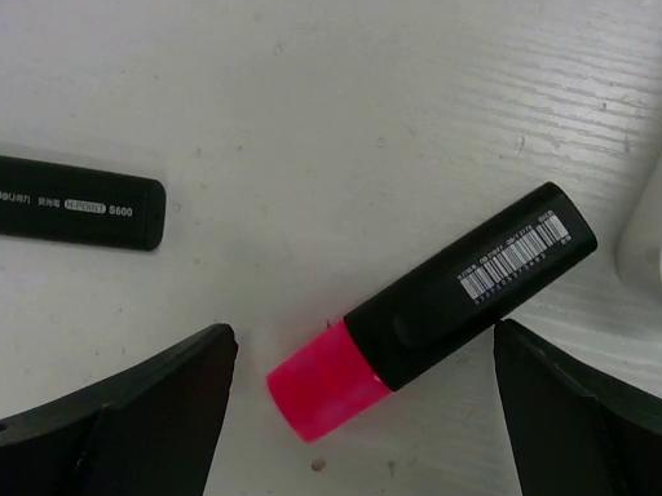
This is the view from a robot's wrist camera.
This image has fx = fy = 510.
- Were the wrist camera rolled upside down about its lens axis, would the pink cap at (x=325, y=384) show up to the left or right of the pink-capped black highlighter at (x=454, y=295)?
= right
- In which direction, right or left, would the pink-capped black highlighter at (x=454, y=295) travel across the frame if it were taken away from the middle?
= right
